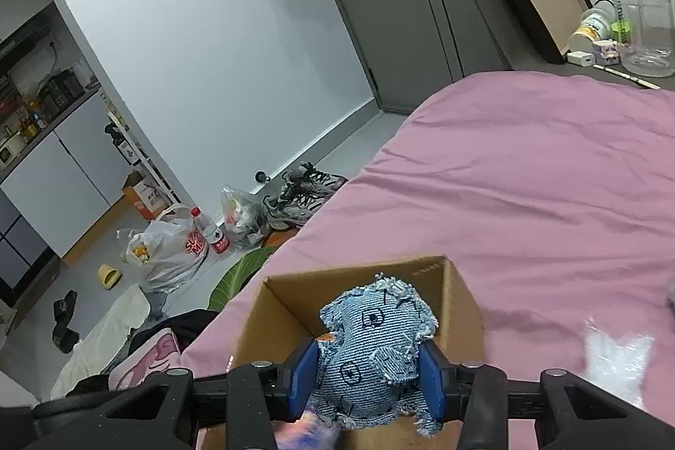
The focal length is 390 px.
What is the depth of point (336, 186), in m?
1.27
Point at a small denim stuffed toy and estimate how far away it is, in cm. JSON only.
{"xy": [366, 376], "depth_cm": 13.1}
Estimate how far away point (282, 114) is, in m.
1.40
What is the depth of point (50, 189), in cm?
170.7
